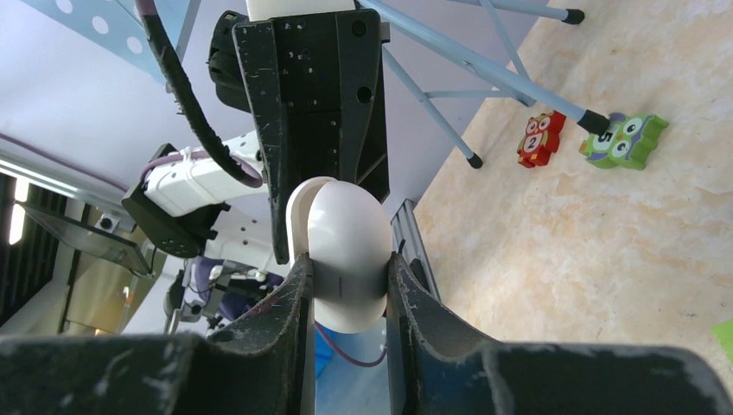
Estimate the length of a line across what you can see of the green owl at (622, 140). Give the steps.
Real size ≈ 6.5 cm
Opposite edges: (586, 139), (656, 142)
Apparent size = √((656 − 586)² + (142 − 139)²) = 70 px
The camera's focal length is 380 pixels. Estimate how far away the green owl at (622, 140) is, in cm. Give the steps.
Distance = focal length × real size ÷ apparent size = 380 × 6.5 ÷ 70 = 35.3 cm
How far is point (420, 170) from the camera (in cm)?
83.1
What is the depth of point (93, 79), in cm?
70.1
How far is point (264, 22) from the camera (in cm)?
18.2
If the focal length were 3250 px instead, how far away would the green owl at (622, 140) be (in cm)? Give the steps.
Distance = focal length × real size ÷ apparent size = 3250 × 6.5 ÷ 70 = 301.8 cm
